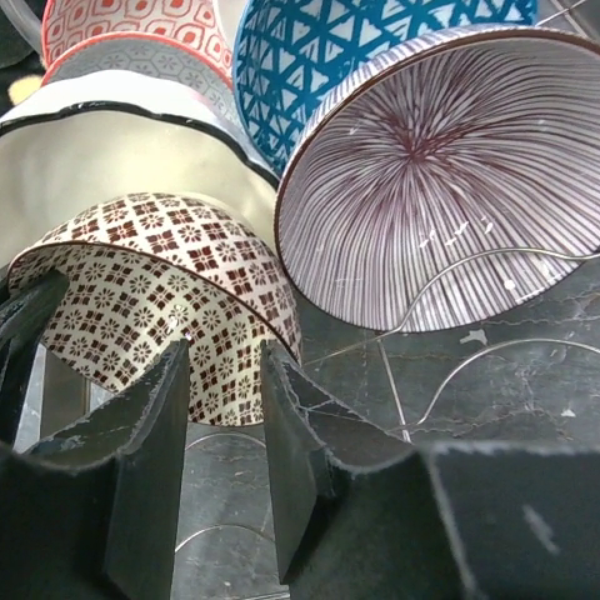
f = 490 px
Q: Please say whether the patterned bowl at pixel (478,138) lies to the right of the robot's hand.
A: yes
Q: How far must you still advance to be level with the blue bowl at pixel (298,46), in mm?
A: Around 157 millimetres to go.
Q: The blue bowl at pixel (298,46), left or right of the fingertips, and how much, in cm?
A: Just about 3.5 centimetres to the right.
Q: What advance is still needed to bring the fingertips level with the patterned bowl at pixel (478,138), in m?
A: About 0.082 metres along the axis.
